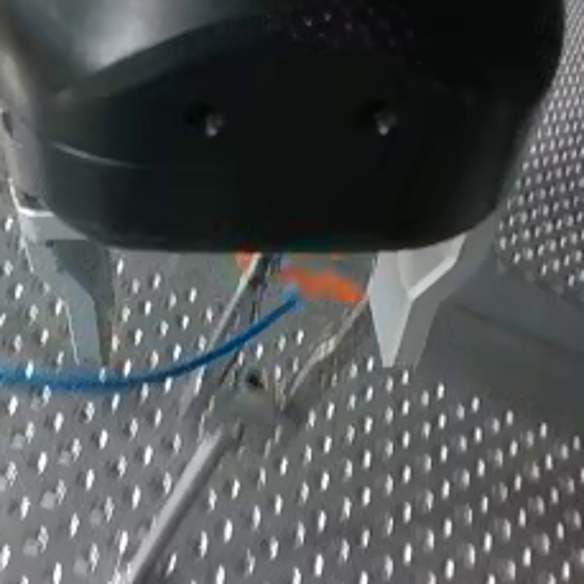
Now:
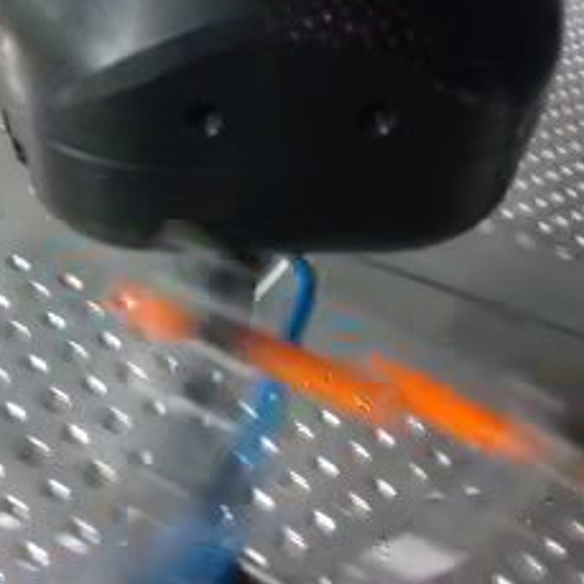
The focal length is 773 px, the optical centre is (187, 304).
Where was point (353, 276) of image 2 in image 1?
[315, 269]
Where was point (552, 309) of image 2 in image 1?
[459, 297]
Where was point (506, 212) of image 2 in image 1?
hidden
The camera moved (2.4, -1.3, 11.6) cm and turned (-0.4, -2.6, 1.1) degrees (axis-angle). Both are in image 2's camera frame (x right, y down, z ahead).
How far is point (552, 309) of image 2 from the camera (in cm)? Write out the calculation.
Same point in image 1: (459, 297)
Lens distortion: small
With the camera's turn undone = (459, 297) rotated by (0.4, 2.6, -1.1) degrees = (499, 286)
Shift in x = 499 - 552 = -53 px
Pixels from centre = 499 - 187 = 312 px
Depth = (focal length * move right - pixels from centre * move ahead) / shift = (773 * 2.4 - 312 * 11.6) / (-53) = (1855.2 - 3619.2) / (-53) = -1764 / (-53) = 33.3 cm
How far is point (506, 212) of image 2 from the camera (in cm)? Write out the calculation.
Same point in image 1: hidden, so can't triangulate
Depth by eye ~ 38.3 cm
